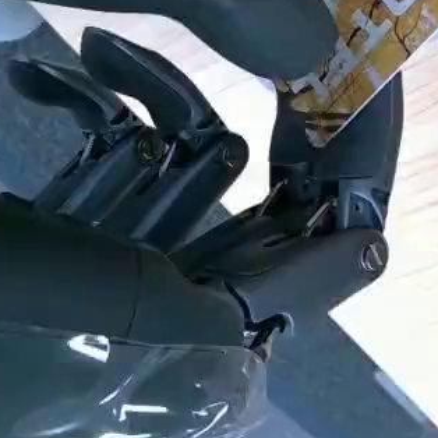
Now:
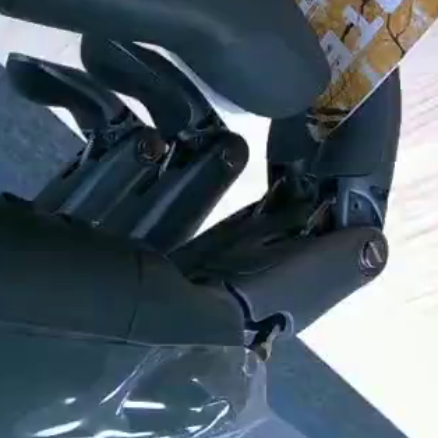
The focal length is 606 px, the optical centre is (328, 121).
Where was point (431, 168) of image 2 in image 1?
out of view
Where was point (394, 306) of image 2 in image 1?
[412, 273]
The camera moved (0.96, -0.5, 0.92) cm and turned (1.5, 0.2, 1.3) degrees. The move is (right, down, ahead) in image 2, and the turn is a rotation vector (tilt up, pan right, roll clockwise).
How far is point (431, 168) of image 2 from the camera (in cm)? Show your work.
Same point in image 1: out of view, so can't triangulate
Estimated depth ~ 19.9 cm
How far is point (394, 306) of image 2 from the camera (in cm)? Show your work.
Same point in image 1: (412, 273)
Lens distortion: small
With the camera's turn undone = (412, 273) rotated by (-1.5, -0.2, -1.3) degrees = (414, 288)
Parallax in x = 414 - 394 = 20 px
Pixels from centre = 414 - 328 = 86 px
Depth = (focal length * move right - pixels from centre * move ahead) / parallax = (606 * 0.96 - 86 * 0.92) / 20 = (581.76 - 79.12) / 20 = 502.64 / 20 = 25.1 cm
